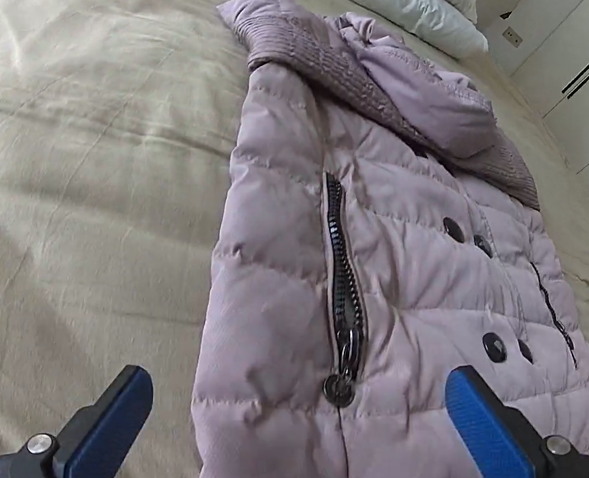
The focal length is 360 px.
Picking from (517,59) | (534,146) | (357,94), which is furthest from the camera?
(517,59)

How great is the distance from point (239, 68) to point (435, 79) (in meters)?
0.204

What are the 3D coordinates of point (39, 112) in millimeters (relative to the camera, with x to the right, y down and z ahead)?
(-168, -87, 186)

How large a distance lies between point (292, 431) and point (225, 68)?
0.301 m

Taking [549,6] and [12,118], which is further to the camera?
[549,6]

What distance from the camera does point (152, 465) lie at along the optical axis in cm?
12.4

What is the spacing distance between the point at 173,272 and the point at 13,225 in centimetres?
9.2

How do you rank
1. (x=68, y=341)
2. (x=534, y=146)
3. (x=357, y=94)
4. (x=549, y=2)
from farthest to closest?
(x=549, y=2) > (x=534, y=146) > (x=357, y=94) > (x=68, y=341)

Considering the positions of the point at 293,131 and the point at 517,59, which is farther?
the point at 517,59

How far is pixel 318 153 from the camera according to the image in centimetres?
26.0

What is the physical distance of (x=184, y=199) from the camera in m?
0.204

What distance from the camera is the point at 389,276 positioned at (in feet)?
0.752

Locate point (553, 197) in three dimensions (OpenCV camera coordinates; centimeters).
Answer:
(56.7, -10.1, 64.4)

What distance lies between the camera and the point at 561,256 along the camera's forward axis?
468mm

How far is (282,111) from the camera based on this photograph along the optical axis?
0.845ft

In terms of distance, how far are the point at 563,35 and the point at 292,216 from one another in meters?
2.772

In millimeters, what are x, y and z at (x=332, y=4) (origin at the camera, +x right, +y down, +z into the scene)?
(82, -526, 682)

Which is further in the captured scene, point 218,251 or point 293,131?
point 293,131

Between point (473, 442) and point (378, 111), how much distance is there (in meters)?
0.323

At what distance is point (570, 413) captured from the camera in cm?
23.1

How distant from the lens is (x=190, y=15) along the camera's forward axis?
1.145ft

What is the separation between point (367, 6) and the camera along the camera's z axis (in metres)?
0.845

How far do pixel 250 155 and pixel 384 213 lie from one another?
4.37 inches
